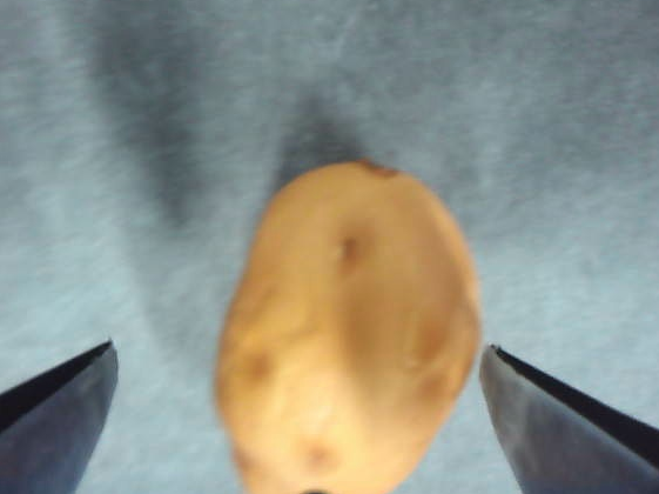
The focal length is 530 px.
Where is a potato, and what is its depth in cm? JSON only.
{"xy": [352, 333], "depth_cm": 12.0}
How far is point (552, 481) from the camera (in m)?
0.104
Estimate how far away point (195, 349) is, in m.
0.182
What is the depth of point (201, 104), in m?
0.155
